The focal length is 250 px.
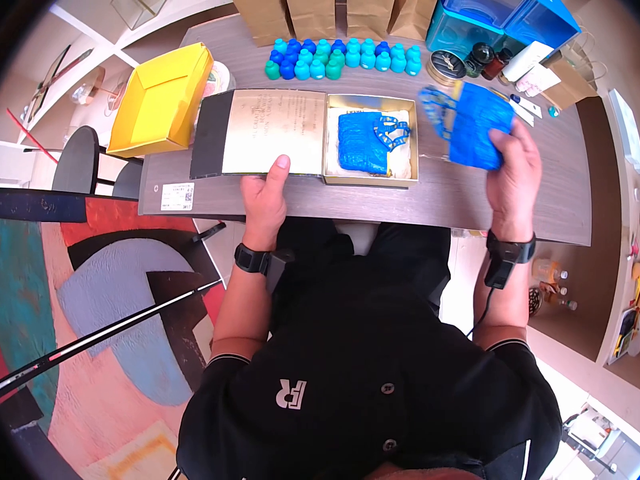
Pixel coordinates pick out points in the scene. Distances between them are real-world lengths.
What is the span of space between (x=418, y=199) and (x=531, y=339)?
71.9 cm

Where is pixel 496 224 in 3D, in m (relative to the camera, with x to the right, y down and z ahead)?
(0.223, -0.022, 0.256)

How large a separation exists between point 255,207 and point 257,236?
1.58 inches

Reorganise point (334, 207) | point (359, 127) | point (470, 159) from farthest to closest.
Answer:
point (334, 207) → point (359, 127) → point (470, 159)

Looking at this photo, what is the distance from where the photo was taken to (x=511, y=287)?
0.883 feet

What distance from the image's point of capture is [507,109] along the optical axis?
17.4cm

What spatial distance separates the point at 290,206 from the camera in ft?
1.236

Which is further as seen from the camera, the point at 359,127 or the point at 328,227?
the point at 328,227

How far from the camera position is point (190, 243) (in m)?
0.956

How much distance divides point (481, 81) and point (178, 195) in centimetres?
63.2

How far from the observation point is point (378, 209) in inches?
14.57

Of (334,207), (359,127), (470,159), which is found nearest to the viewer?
(470,159)

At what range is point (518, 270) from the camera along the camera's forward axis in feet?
0.858

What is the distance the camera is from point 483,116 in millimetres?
189

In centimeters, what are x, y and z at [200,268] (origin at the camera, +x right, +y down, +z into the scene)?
(-49.9, 11.3, 93.9)

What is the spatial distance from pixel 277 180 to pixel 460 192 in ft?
0.942

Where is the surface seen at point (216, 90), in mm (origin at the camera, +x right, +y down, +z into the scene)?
(-173, -245, 324)

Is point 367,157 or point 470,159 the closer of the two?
point 470,159

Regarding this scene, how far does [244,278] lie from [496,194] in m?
0.359

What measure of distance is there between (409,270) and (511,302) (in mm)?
210

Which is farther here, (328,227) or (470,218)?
(328,227)

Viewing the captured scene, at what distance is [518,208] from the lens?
0.209m

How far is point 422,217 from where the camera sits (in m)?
0.361
